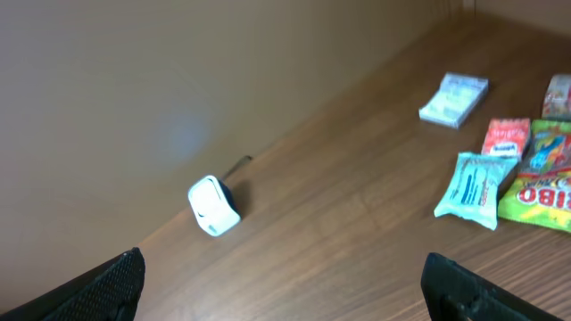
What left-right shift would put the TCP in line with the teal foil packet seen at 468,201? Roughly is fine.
right 28 cm
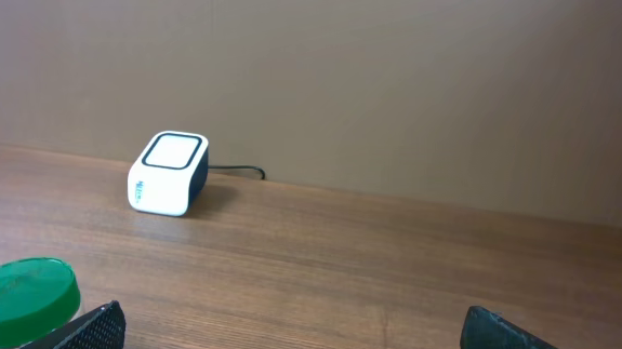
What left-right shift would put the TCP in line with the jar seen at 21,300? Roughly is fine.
left 18 cm
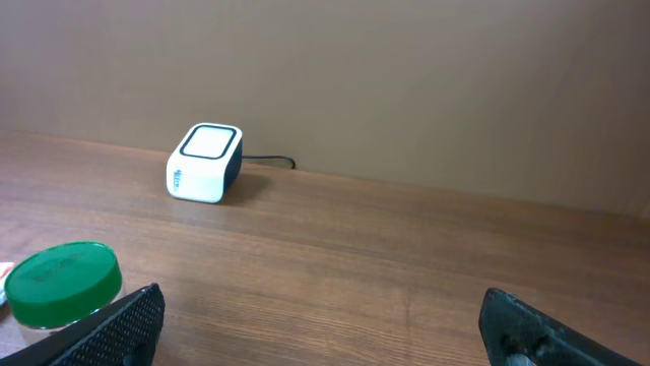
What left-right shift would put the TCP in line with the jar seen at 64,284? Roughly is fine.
left 18 cm
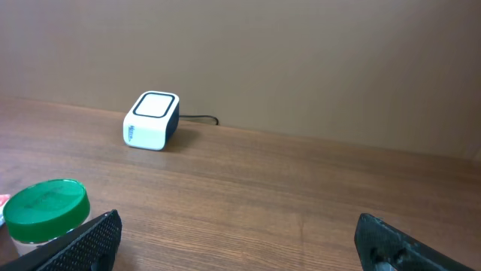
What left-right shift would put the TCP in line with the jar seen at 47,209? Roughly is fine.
left 18 cm
